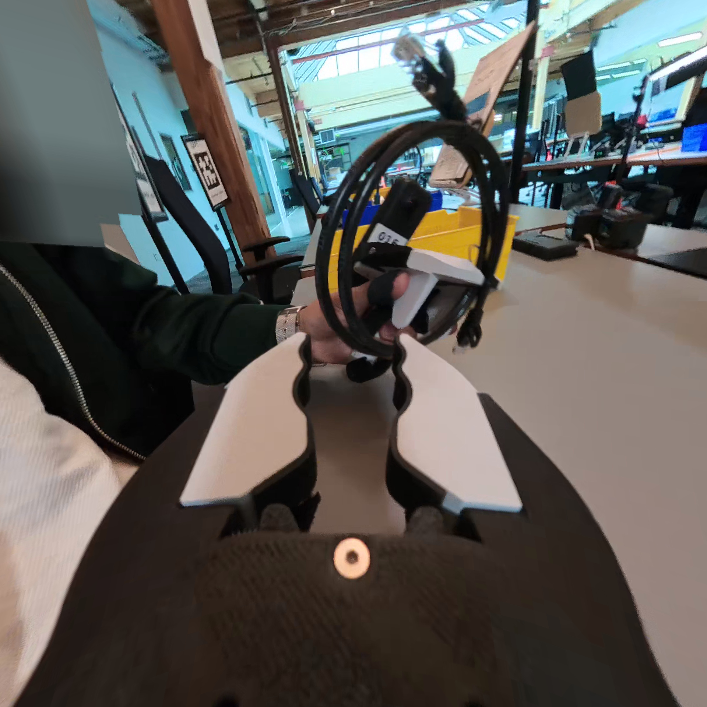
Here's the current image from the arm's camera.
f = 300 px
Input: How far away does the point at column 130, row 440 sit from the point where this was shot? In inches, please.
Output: ~11.0in
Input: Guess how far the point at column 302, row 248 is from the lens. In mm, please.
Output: ~4730mm
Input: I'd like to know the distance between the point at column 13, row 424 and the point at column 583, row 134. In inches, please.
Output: ~121.8in
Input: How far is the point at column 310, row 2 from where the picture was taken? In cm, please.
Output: ~417.8cm
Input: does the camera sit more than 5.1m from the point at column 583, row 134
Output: no
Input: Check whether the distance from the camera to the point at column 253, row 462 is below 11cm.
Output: yes
